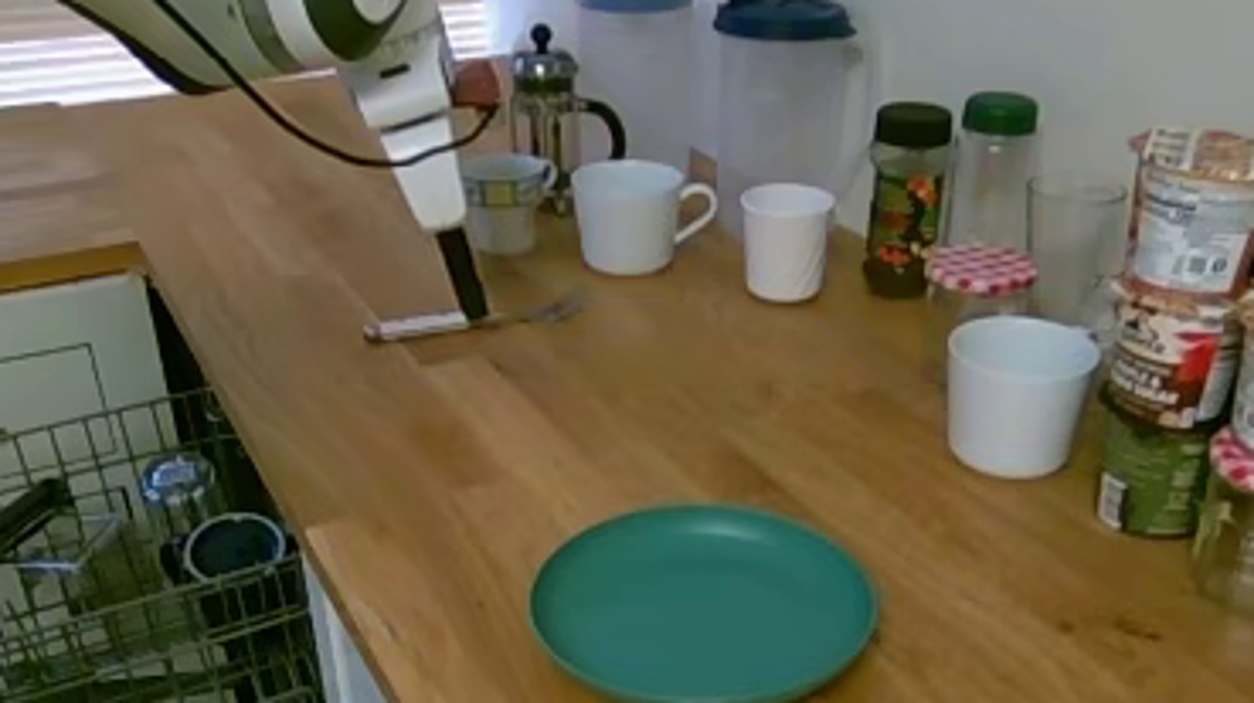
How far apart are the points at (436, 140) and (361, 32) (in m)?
0.096
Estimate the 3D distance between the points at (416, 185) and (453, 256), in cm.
8.6
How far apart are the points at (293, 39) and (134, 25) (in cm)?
10.2
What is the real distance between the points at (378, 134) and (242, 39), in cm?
11.3
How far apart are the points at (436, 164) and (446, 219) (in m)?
0.040
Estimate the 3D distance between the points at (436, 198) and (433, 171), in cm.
1.9
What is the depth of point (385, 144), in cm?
92.2
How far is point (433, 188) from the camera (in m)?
0.935
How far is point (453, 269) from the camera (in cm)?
101.8
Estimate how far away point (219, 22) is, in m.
0.841
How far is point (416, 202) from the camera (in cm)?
93.8
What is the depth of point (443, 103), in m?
0.917
